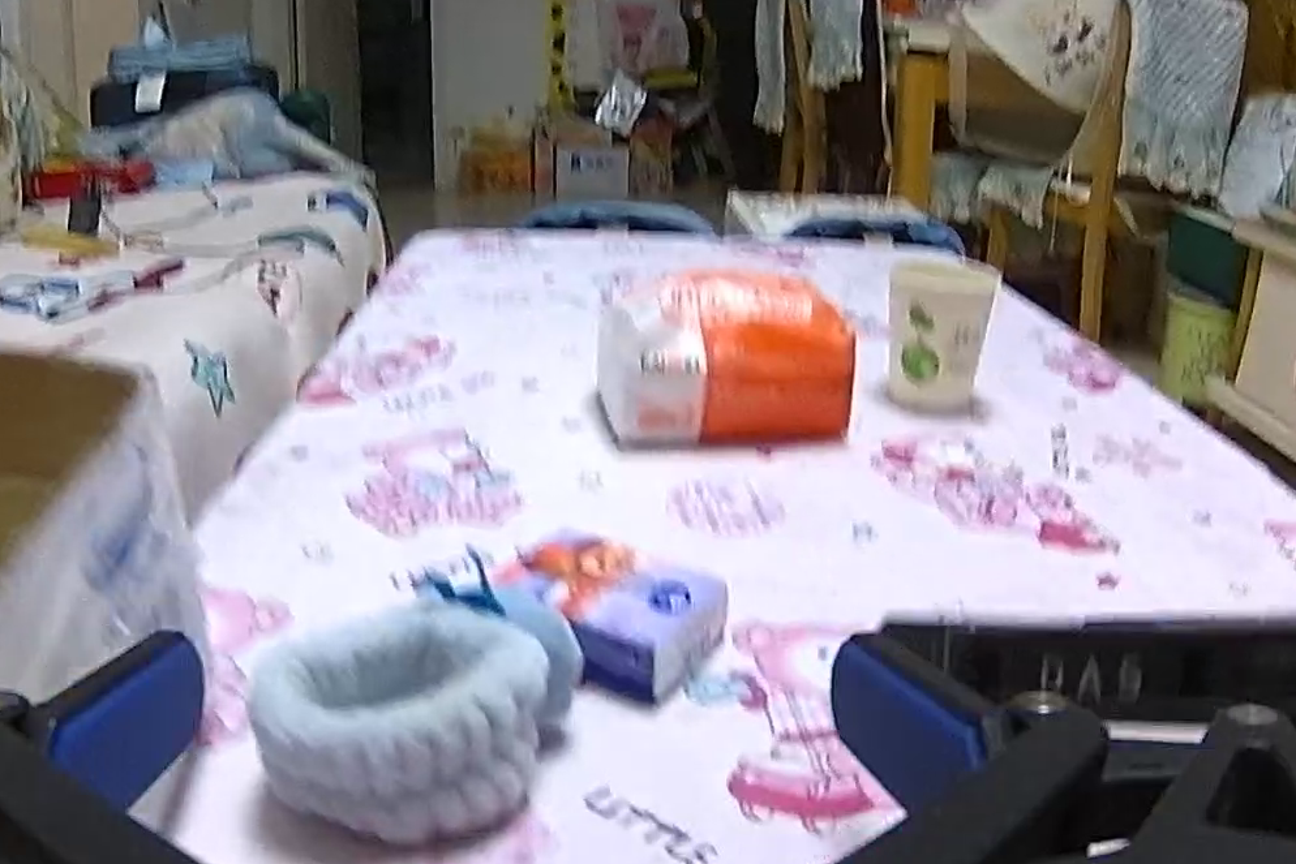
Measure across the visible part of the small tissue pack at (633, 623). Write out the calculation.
Real size ≈ 6.7 cm
Edges: (497, 576), (712, 650)
Size in pixels = sqrt((712 - 497)^2 + (650 - 576)^2) = 227 px
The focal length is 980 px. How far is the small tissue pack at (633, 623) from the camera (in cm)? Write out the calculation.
Depth = focal length * real size / size in pixels = 980 * 6.7 / 227 = 28.9 cm
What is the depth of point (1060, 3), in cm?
141.4
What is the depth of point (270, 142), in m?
1.592
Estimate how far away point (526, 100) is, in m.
3.758
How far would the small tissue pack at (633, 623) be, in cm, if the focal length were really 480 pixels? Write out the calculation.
Depth = focal length * real size / size in pixels = 480 * 6.7 / 227 = 14.2 cm
